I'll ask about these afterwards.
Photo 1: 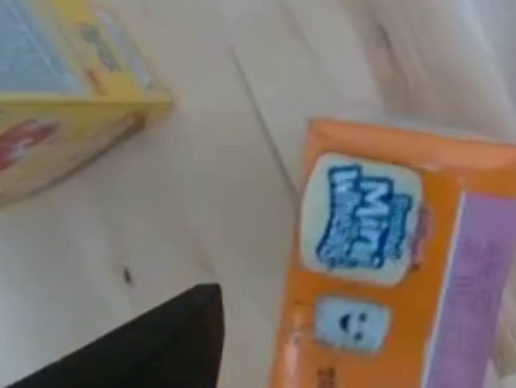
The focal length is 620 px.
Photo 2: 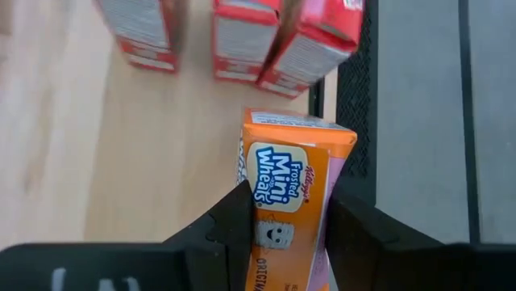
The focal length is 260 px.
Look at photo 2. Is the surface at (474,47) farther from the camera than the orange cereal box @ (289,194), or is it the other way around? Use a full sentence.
Seen from the camera, of the surface at (474,47) and the orange cereal box @ (289,194) the further one is the surface at (474,47).
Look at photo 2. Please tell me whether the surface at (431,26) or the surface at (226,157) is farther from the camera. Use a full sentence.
Of the pair the surface at (431,26) and the surface at (226,157), the one farther out is the surface at (431,26).
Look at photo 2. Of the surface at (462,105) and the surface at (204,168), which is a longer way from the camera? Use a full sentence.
Of the surface at (462,105) and the surface at (204,168), the one with the larger depth is the surface at (462,105).
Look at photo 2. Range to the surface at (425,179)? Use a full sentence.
The distance between the lens and the surface at (425,179) is 142 cm.
